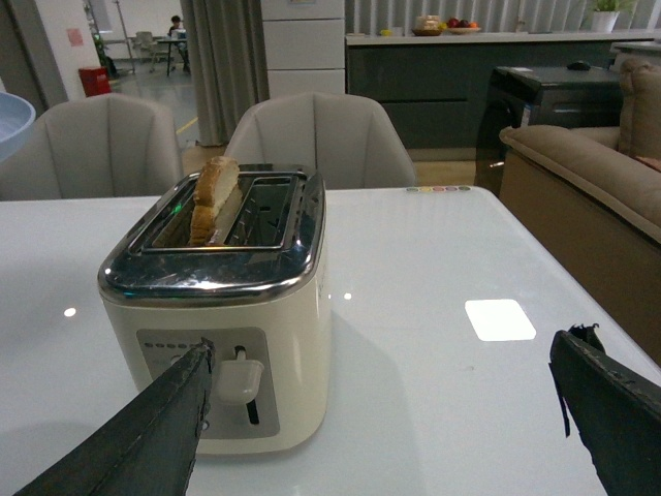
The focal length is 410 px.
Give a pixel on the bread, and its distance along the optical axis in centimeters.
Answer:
[215,196], 32.9 centimeters

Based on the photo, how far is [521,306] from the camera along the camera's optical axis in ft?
1.745

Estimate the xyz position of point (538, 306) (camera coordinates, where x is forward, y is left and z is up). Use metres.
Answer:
(0.531, -0.269, -0.069)

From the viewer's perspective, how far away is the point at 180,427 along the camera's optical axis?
3.24 inches

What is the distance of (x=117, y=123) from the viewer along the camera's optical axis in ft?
3.374

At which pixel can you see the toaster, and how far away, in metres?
[217,310], 0.249 metres

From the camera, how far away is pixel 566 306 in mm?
530

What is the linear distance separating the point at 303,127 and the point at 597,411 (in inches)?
40.00

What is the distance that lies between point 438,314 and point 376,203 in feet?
1.130

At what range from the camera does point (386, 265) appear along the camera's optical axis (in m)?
0.622

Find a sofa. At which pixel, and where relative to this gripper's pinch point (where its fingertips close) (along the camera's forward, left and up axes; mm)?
[599, 196], offset (1037, -741, 179)

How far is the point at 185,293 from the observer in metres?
0.248

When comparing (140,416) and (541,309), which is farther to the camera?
(541,309)

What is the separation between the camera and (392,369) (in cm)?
44.3

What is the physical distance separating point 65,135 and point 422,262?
96.4cm

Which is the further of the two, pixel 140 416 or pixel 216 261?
pixel 216 261

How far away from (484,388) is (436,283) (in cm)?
18.7

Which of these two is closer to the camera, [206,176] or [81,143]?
[206,176]

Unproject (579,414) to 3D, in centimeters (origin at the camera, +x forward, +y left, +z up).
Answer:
(8.9, -5.4, -3.5)

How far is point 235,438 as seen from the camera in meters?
0.309
